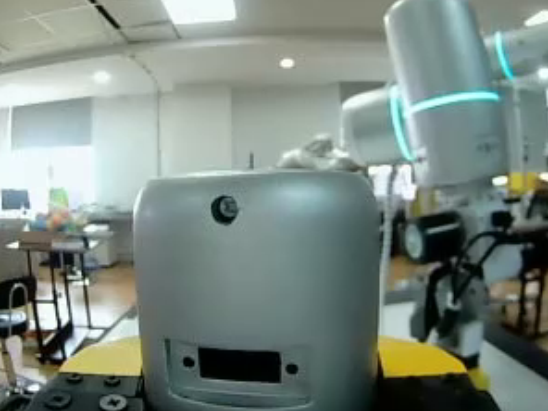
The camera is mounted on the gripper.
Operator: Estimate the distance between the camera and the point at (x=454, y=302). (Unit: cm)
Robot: About 30.5 cm.
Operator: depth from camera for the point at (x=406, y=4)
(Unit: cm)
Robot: Around 32.7 cm.
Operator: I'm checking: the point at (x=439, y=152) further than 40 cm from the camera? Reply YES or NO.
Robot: NO
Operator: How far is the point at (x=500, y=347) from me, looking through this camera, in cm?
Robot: 47.4 cm from the camera.
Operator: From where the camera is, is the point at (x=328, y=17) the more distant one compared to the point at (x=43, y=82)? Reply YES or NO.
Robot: NO
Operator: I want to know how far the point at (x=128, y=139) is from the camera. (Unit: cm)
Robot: Depth: 474.9 cm.
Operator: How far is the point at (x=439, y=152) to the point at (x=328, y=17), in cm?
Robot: Just about 365.9 cm.
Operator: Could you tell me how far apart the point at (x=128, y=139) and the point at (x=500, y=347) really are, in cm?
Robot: Around 491.5 cm, point to point.
